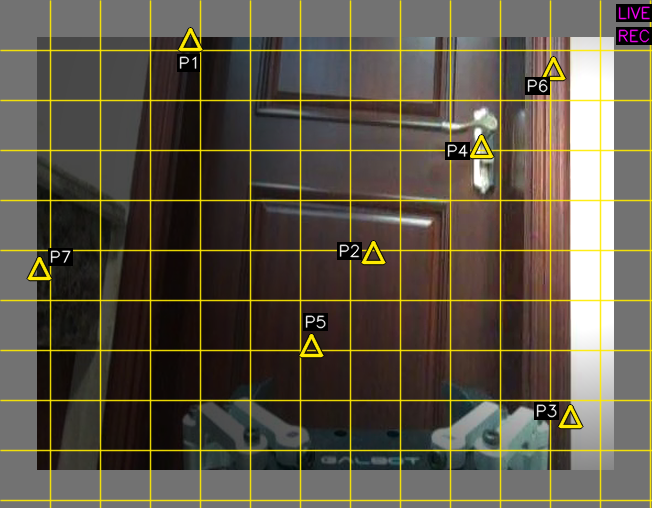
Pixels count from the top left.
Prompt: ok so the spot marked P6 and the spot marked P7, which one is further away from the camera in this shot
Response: The spot marked P6

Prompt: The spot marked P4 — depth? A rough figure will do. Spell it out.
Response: Seventy-five centimetres

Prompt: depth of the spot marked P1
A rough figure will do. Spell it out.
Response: Seventy-six centimetres

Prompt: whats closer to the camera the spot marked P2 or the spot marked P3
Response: The spot marked P3

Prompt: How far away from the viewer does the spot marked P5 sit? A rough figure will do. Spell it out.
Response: Seventy-four centimetres

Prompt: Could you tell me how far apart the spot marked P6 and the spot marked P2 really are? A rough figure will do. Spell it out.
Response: Forty-three centimetres

